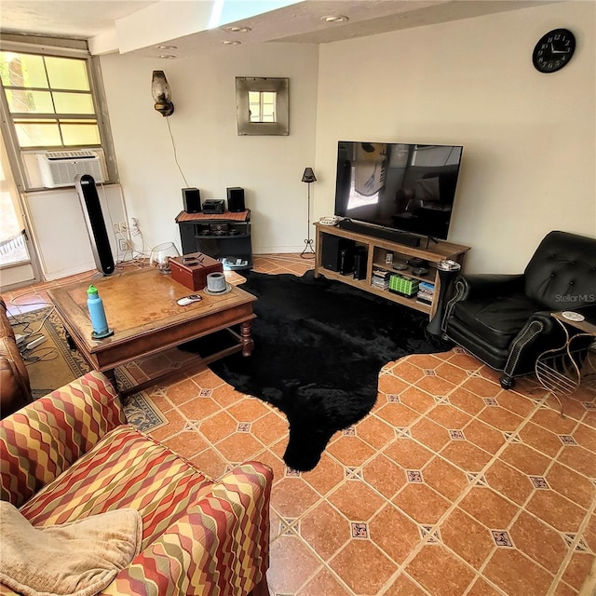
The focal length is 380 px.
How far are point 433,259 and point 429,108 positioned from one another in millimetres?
1432

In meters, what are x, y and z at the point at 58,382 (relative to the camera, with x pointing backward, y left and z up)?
(-2.56, 1.60, -0.56)

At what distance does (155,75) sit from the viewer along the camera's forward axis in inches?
154

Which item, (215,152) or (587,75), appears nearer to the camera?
(587,75)

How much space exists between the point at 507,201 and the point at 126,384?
3.22 meters

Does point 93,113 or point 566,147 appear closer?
point 566,147

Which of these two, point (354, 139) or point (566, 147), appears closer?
point (566, 147)

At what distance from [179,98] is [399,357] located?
11.7ft

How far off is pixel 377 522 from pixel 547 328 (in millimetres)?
1507

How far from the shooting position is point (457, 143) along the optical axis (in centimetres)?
336

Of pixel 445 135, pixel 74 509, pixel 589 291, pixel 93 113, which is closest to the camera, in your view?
pixel 74 509

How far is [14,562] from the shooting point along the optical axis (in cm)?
82

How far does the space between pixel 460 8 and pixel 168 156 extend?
10.3ft

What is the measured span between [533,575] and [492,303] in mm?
1708

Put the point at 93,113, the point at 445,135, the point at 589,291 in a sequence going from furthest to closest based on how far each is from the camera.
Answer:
the point at 93,113
the point at 445,135
the point at 589,291

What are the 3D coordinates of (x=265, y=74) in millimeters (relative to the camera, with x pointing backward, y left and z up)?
(-4199, 351, 2439)

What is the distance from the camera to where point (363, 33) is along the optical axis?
3645mm

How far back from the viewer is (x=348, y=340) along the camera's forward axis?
303 cm

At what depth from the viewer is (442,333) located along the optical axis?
10.1 ft

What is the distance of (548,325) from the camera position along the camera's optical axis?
2.27 meters

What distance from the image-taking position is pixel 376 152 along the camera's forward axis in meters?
3.52

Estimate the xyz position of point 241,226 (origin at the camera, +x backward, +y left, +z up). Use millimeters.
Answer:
(-4367, 641, 810)

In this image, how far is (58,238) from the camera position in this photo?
13.3ft
